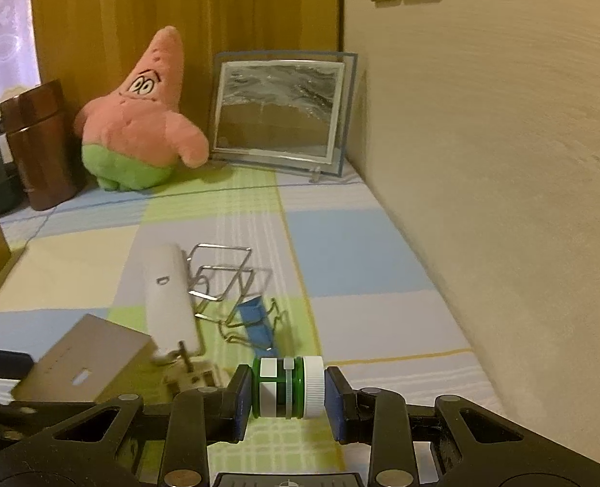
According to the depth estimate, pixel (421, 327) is 0.27 m from the camera.
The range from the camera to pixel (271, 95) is 0.48 m.
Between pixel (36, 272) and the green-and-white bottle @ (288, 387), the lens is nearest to the green-and-white bottle @ (288, 387).
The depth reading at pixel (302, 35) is 0.51 m.
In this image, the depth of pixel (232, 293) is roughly 0.30 m.
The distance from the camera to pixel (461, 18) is 0.22 m.
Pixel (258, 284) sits 0.31 m from the camera.
